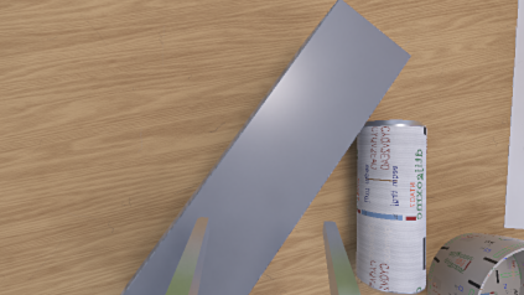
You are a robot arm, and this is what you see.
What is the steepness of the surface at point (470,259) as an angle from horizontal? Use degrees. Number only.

86

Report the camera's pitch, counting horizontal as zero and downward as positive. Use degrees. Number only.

82

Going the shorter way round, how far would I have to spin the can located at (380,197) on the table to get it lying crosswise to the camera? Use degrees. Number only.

89

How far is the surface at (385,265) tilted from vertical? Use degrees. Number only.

54

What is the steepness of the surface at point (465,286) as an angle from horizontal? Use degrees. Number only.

87

